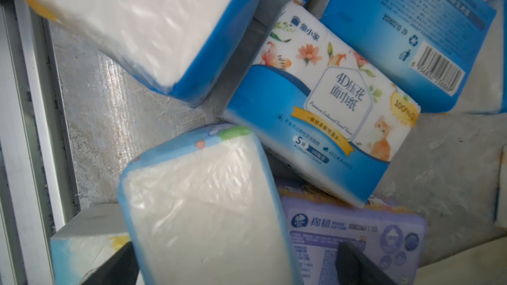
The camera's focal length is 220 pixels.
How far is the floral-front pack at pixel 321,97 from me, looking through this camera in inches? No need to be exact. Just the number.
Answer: 6
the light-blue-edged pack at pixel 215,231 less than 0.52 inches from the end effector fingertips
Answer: no
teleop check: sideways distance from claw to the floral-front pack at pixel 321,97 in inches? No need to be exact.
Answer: right 2
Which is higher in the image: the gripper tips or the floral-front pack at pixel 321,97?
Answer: the floral-front pack at pixel 321,97
